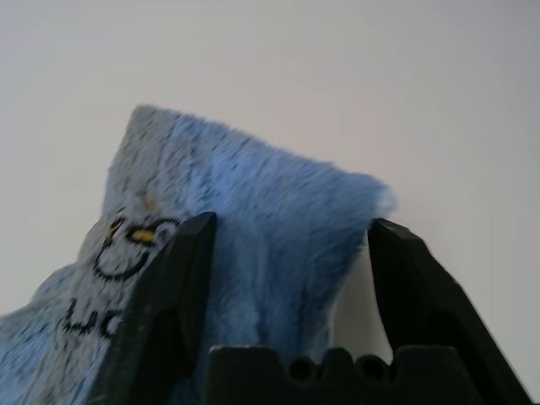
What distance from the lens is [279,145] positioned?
17.2 cm

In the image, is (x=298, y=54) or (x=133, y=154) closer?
(x=133, y=154)

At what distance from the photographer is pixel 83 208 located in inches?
6.00

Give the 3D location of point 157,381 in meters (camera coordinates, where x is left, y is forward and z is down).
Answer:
(0.023, 0.069, 0.038)

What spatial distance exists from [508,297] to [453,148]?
7.7 centimetres

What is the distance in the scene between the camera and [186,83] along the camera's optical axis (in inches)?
7.29

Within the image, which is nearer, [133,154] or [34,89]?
[133,154]

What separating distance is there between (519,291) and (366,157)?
90mm

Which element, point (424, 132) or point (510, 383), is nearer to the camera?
point (510, 383)

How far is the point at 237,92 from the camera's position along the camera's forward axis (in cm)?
18.5

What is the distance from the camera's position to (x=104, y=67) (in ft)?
0.614

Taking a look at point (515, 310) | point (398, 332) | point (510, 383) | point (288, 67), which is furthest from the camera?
point (288, 67)

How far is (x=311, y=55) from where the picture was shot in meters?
0.199

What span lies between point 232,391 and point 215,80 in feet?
0.548

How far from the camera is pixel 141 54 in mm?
193

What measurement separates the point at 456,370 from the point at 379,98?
0.520ft

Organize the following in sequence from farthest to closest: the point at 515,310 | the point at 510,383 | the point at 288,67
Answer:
the point at 288,67 → the point at 515,310 → the point at 510,383

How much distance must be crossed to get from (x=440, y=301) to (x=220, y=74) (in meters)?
0.162

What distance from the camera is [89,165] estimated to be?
0.530ft

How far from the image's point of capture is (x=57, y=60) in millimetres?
188

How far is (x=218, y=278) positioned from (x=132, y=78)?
0.437 feet

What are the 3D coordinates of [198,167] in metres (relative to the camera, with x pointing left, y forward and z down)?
(0.025, 0.124, -0.013)

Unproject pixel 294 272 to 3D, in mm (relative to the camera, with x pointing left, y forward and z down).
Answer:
(-10, 115, 25)
